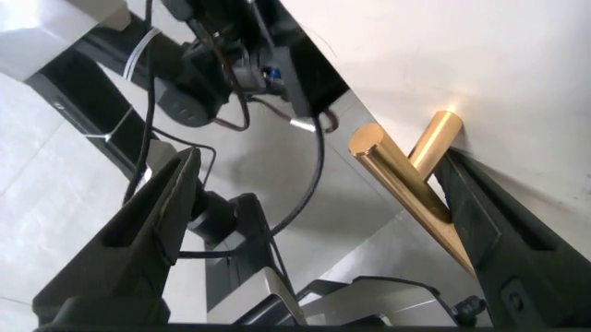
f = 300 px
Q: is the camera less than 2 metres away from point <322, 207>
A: Yes
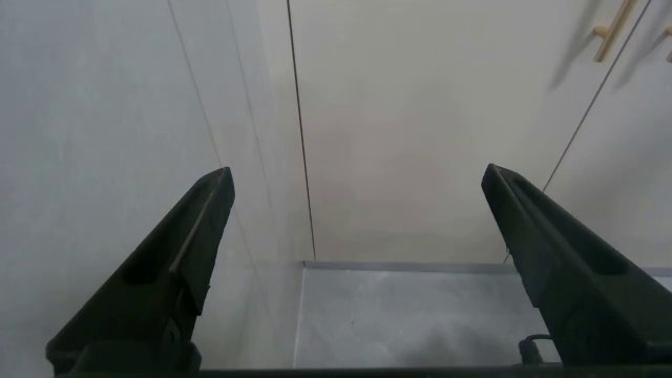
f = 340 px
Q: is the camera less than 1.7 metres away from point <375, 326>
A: Yes
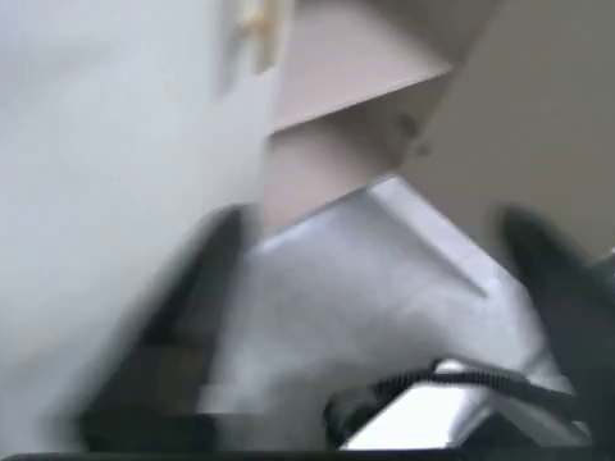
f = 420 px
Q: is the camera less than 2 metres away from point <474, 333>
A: Yes
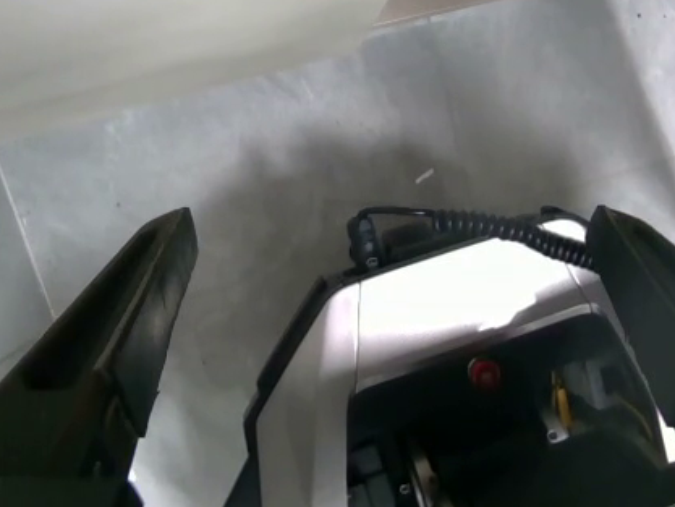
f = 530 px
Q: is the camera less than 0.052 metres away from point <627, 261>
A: No
